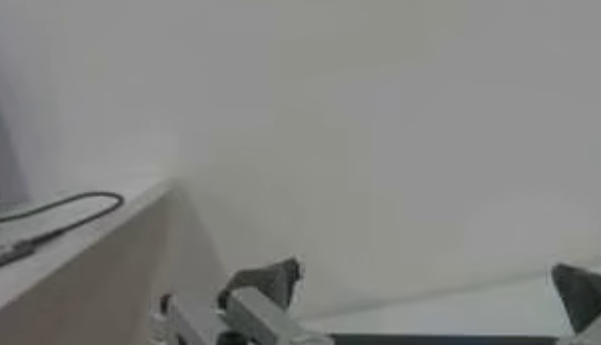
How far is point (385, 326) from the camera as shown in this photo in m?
0.728

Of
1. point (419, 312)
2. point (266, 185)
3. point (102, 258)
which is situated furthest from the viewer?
point (102, 258)

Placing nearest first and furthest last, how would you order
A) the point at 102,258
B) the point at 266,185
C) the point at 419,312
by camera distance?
the point at 419,312 < the point at 266,185 < the point at 102,258

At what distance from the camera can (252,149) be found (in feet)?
2.606

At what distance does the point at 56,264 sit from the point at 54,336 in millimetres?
390

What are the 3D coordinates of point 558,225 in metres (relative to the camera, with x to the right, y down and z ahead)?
(0.294, 0.061, 0.716)

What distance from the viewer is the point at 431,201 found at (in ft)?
2.462

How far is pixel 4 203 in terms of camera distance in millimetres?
892

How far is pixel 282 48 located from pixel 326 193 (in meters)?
0.177

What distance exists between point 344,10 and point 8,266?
409 millimetres

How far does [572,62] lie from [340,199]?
1.013ft

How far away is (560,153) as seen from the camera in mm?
698

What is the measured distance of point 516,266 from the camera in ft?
2.423

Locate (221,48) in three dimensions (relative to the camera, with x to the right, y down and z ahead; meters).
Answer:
(-0.090, -0.146, 0.775)

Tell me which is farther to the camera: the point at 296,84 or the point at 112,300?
the point at 112,300

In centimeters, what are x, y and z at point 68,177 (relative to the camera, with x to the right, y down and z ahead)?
(-28.2, 0.3, 86.5)

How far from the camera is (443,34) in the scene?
27.65 inches

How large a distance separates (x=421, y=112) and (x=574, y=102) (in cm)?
17.0

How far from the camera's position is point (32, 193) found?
0.881 meters

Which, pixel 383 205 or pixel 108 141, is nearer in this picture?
pixel 383 205

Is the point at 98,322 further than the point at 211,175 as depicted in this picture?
Yes

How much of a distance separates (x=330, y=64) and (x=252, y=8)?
0.360ft

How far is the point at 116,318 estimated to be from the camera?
2.950 feet
